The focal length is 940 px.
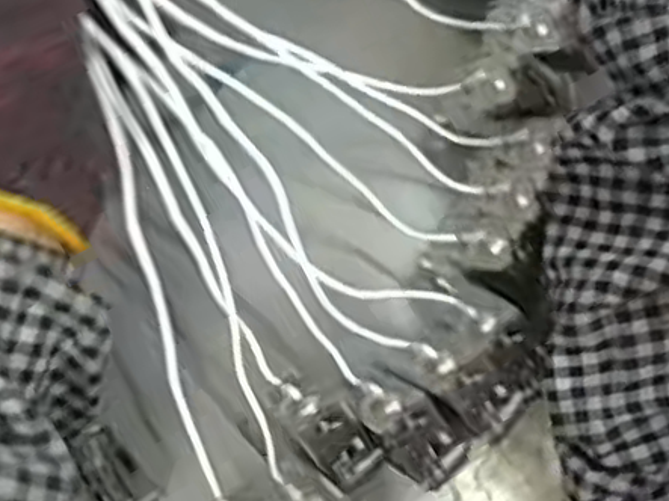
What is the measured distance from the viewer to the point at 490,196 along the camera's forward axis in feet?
1.270

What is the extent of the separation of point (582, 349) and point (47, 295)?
0.185 metres

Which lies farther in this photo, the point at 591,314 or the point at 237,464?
the point at 237,464

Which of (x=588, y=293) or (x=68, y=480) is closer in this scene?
(x=68, y=480)

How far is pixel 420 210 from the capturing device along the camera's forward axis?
1.376ft

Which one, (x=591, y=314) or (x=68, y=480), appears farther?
(x=591, y=314)

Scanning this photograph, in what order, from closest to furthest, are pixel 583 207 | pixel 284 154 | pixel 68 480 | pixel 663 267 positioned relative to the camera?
pixel 68 480
pixel 663 267
pixel 583 207
pixel 284 154

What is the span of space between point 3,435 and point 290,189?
0.593ft

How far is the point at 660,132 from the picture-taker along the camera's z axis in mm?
321

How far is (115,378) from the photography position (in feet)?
1.281

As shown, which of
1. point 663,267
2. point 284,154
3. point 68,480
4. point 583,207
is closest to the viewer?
point 68,480

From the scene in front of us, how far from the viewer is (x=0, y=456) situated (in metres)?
0.266

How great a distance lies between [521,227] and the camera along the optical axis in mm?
369

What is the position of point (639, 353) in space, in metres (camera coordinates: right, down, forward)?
(0.110, 0.037, 0.331)

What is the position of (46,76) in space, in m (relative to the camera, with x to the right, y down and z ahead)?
(-0.089, -0.054, 0.297)

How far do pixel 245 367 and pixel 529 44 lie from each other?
0.610 ft

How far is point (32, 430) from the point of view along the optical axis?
28.2 centimetres

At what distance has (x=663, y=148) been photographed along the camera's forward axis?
31.5 cm

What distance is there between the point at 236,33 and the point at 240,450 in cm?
16.8

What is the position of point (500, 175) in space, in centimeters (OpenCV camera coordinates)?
(7.1, -3.2, 39.6)

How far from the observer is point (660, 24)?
12.08 inches

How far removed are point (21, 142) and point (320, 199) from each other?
0.522 feet

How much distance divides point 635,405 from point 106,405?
0.209 meters
